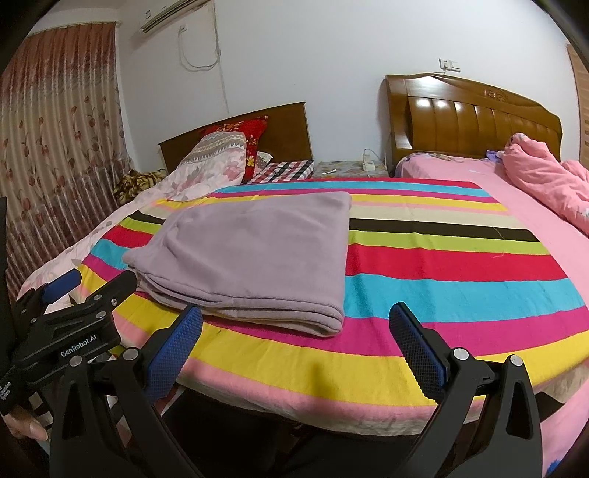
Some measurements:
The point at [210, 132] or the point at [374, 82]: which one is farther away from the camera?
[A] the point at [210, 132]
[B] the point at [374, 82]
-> A
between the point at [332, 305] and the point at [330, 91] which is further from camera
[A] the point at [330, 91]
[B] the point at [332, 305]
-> A
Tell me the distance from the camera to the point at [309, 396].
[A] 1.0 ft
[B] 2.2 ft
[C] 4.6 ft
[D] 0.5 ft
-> D
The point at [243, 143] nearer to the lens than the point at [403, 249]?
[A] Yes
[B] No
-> B
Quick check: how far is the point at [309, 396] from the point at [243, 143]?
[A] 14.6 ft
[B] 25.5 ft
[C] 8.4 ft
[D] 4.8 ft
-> D
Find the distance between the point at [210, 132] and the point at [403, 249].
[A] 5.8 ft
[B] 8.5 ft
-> A
